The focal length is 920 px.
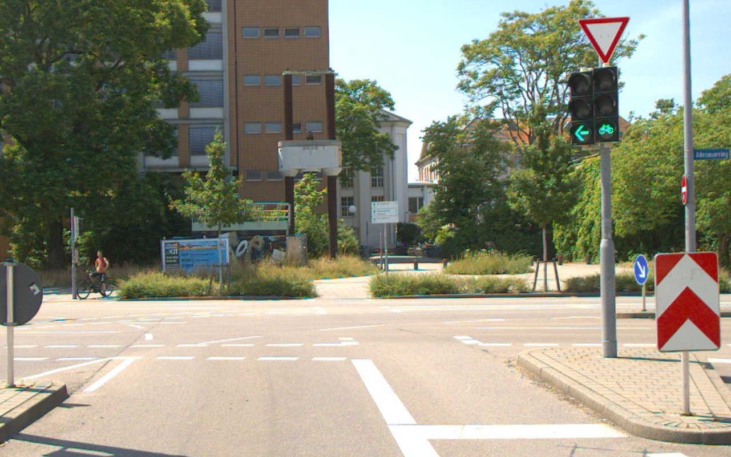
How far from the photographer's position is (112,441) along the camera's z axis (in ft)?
22.6

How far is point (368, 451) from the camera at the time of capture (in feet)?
22.0

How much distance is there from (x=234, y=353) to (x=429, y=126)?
61.5 m

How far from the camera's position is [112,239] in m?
53.5

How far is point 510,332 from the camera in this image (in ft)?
49.6

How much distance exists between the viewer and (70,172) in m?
44.3

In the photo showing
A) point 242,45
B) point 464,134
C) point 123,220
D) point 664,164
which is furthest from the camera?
point 242,45

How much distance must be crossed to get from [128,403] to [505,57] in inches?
2410

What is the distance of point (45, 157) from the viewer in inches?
1797

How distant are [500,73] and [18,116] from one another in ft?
111

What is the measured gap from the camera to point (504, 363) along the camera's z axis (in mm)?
11064

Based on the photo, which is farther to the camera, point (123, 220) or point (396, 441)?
point (123, 220)

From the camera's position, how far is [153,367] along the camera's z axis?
10950mm

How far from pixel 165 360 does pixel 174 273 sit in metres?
31.7

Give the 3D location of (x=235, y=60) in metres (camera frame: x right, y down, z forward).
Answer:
(-10.27, -12.73, 72.85)

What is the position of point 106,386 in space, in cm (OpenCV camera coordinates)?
(-269, 156, 941)

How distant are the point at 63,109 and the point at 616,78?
4121cm

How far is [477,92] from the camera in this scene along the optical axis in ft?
214

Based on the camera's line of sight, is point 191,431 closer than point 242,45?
Yes

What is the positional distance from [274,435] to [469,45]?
58.0m

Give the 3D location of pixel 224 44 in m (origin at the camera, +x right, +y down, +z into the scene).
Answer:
(-11.18, -13.87, 72.67)

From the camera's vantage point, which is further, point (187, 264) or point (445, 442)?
point (187, 264)

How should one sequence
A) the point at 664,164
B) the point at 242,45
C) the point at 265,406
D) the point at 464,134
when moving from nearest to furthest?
the point at 265,406, the point at 664,164, the point at 464,134, the point at 242,45
